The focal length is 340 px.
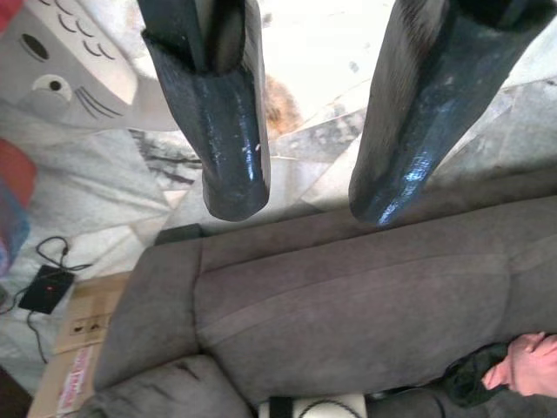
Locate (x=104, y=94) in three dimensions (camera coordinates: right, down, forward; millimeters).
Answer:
(-351, -238, 673)

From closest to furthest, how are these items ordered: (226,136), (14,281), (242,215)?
(226,136), (242,215), (14,281)

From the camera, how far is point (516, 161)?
40.63 inches

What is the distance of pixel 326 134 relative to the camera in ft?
2.937

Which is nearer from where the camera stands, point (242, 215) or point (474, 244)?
point (242, 215)

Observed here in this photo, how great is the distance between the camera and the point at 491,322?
81.7 centimetres

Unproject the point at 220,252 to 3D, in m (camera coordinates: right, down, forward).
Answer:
(-0.160, 0.101, 0.912)

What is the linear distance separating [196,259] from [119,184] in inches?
11.49

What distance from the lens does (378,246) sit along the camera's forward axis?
2.654 feet

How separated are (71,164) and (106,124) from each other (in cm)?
22.3

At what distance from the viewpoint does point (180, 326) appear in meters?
0.778

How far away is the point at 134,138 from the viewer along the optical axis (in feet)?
2.739

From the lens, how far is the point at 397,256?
30.76 inches

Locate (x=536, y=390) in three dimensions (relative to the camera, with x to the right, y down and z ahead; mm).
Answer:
(676, 465, 901)

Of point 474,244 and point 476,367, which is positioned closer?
point 474,244

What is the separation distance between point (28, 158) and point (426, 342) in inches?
41.56

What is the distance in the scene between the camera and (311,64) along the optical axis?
77.0 centimetres

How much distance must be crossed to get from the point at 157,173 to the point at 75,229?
325 millimetres

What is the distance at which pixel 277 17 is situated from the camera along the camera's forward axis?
699mm

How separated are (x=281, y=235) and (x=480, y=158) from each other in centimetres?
63.8

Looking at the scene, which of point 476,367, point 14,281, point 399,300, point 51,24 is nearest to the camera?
point 51,24

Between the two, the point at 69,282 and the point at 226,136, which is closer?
the point at 226,136

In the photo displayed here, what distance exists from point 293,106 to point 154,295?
575 millimetres
